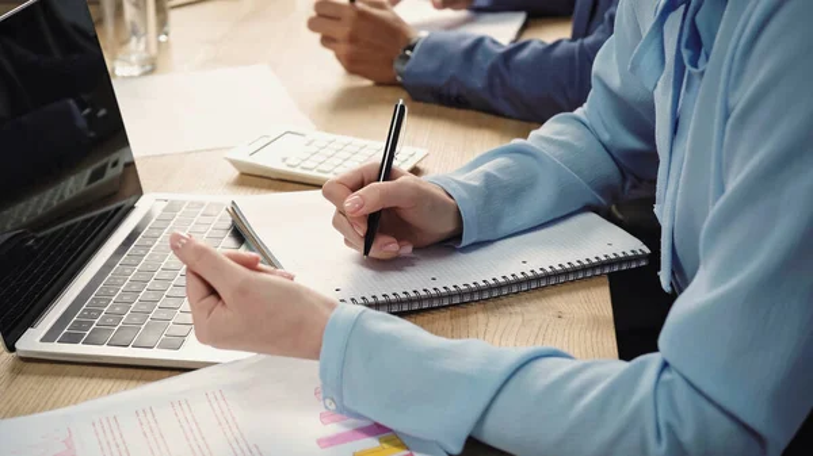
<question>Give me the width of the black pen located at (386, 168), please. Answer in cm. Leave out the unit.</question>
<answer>0.9</answer>
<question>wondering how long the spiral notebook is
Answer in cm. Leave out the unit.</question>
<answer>28.4</answer>
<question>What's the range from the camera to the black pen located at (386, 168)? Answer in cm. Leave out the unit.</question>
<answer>102.4</answer>
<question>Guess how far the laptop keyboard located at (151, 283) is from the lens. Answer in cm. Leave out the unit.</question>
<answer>99.1</answer>
